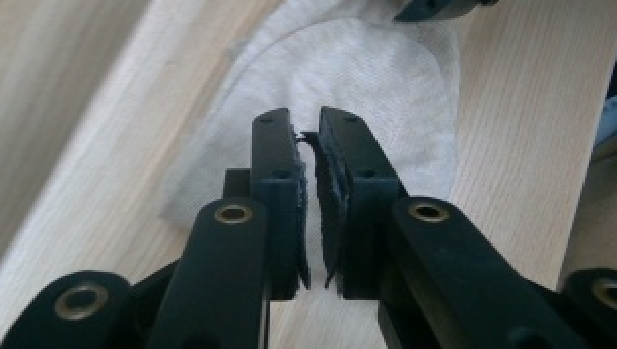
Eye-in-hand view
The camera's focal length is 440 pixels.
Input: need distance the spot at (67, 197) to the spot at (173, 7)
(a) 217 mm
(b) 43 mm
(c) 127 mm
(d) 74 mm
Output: d
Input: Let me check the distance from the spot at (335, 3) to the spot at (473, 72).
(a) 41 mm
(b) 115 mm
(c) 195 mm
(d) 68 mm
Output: d
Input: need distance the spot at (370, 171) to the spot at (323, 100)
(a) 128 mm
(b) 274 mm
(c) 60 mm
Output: c
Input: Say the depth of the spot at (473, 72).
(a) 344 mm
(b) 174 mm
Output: b
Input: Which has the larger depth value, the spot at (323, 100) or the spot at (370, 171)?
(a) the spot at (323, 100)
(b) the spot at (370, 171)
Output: a
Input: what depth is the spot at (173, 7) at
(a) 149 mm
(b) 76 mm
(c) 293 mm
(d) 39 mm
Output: a
